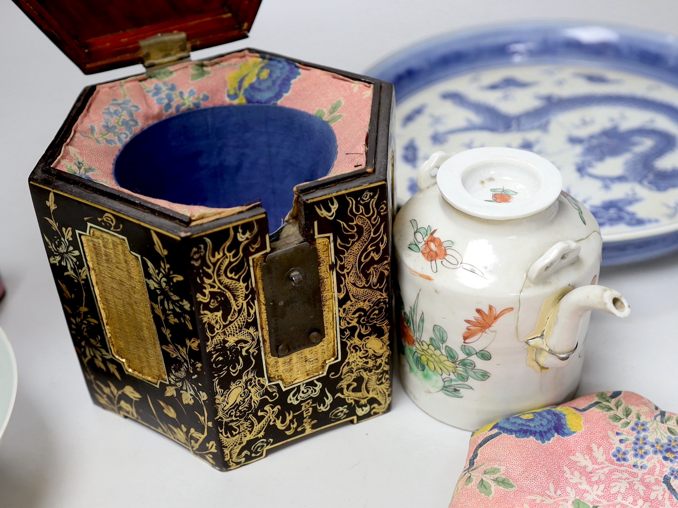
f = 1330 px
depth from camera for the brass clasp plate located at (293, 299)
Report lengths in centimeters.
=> 64.0 cm.
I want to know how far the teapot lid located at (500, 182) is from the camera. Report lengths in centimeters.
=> 65.6 cm.
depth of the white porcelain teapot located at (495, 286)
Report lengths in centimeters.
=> 63.2 cm.
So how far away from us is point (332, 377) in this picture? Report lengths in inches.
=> 26.8 in.
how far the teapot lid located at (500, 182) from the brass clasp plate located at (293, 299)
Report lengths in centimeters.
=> 11.7 cm.
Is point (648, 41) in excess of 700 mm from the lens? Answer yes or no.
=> Yes.
